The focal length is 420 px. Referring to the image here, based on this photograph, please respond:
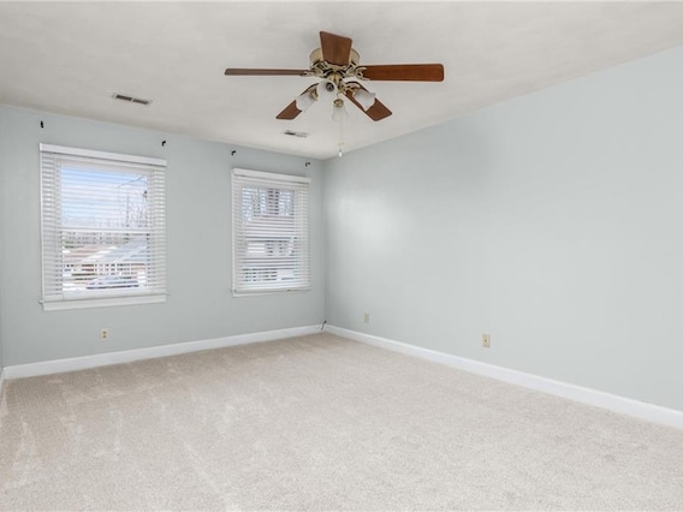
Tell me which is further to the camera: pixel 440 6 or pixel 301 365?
pixel 301 365

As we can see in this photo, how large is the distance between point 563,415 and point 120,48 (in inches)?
151

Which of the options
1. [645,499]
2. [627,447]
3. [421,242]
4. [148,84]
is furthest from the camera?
[421,242]

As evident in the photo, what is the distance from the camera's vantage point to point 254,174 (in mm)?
5170

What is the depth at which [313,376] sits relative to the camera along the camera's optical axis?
12.6 ft

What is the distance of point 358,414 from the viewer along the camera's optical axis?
2975 mm

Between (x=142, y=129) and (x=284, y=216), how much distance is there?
1952mm

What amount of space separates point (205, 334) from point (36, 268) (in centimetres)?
179

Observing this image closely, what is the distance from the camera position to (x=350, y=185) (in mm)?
5440

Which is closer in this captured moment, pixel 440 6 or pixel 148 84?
pixel 440 6

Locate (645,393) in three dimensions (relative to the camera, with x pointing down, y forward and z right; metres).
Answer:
(0.94, 2.92, 2.08)

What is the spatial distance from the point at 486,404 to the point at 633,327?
1148 millimetres

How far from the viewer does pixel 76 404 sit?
310 cm

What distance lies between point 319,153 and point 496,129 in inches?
95.5

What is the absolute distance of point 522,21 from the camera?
2.39m

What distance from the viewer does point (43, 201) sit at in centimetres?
386

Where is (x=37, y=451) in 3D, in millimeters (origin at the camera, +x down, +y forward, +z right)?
(1123, 2386, -1745)

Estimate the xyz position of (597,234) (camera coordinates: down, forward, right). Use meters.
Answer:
(-0.16, 3.14, 1.89)

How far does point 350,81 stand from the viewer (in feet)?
9.91

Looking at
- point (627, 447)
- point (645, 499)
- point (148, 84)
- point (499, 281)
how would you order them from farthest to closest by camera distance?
point (499, 281) > point (148, 84) > point (627, 447) > point (645, 499)

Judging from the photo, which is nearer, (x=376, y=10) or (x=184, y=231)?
(x=376, y=10)

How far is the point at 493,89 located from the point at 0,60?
3570 millimetres

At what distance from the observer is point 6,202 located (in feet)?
12.1
